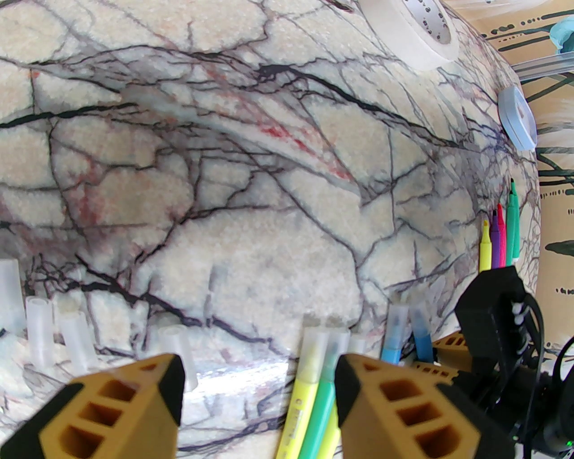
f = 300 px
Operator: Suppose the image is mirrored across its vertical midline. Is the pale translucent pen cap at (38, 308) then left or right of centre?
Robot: right
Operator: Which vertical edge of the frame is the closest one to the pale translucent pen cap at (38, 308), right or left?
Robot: left
